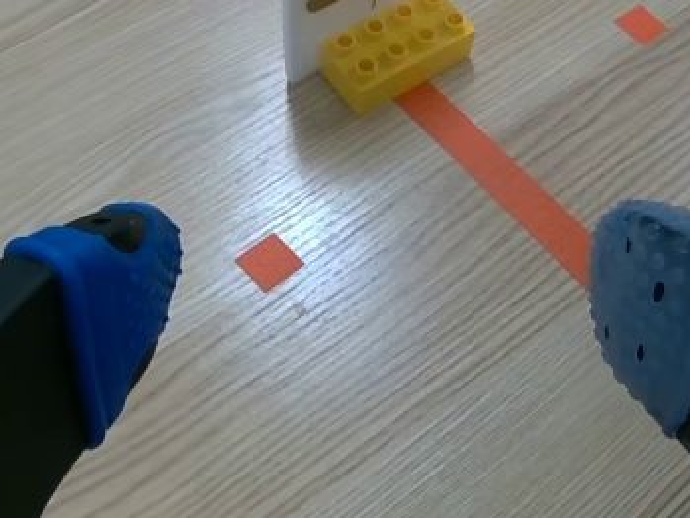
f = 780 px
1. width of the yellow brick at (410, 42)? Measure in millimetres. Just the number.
34
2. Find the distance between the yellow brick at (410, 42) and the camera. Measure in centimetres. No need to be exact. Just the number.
33
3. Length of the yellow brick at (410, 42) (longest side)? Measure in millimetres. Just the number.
64
